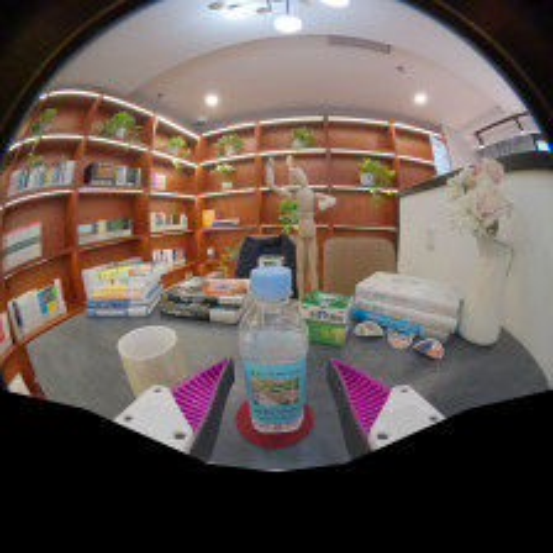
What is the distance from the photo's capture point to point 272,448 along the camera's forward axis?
0.16 metres

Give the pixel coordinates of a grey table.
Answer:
(457, 371)

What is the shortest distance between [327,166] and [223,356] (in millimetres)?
2257

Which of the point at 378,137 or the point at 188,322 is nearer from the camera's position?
the point at 188,322

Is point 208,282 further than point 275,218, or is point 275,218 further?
point 275,218

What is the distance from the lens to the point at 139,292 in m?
0.49

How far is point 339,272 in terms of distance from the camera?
102.8cm

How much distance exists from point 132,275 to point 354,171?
7.714 feet

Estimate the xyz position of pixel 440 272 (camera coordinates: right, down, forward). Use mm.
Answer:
(661, -10, 689)

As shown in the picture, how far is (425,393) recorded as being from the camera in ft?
0.67

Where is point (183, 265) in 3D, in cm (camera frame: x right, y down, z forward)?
(-110.1, -11.7, 236.3)

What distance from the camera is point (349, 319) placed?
377 millimetres

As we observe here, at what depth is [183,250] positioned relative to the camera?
8.395 feet

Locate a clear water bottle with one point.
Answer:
(275, 351)

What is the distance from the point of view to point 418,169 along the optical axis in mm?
1911

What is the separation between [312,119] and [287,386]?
8.495ft

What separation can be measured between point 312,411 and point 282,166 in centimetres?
250.4

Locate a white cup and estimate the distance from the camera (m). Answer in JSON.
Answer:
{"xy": [149, 359], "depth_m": 0.177}

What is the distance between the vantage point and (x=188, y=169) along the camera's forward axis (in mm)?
2457

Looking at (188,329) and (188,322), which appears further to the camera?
(188,322)
